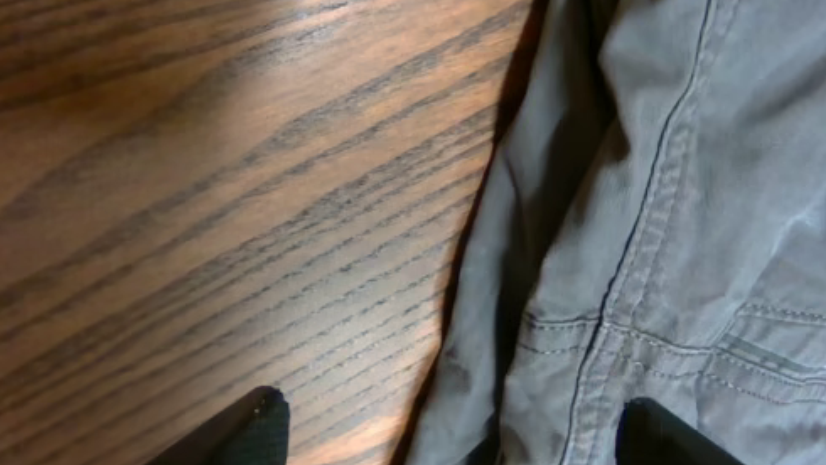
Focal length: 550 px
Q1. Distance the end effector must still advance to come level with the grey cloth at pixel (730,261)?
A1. 2.2 in more.

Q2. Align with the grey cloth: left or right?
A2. The answer is right.

